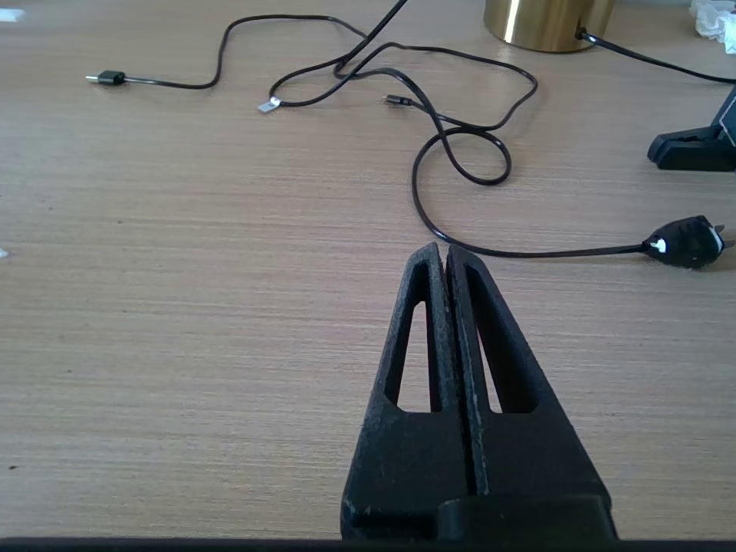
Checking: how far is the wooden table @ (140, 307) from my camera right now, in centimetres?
Roughly 29.2 cm

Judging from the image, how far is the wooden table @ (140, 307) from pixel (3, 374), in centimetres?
Roughly 7.1 cm

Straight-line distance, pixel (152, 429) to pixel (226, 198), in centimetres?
Roughly 16.1 cm

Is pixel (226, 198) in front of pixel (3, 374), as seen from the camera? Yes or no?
No

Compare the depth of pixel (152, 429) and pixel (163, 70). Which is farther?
Pixel (163, 70)

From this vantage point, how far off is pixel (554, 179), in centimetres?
Roughly 35.1 cm

